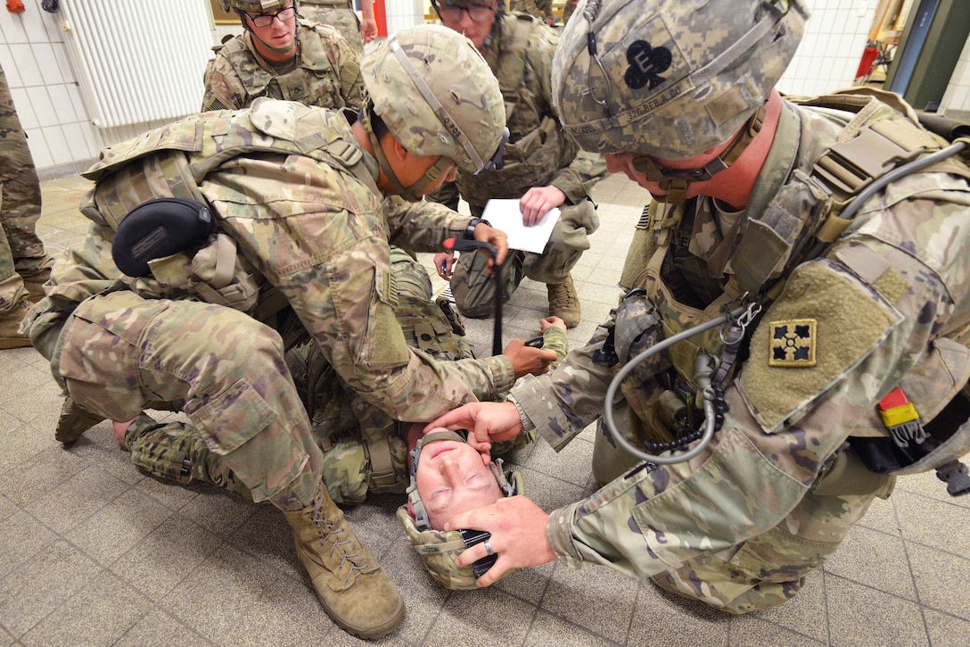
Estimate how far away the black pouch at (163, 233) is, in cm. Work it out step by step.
Opposite edges: (113, 262), (209, 208)
Actual size ≈ 28.4 cm
Apparent size = √((209 - 113)² + (262 - 208)²) = 110 px
Focal length ≈ 520 px
Depth = focal length · actual size / apparent size = 520 · 28.4 / 110 = 134.3 cm
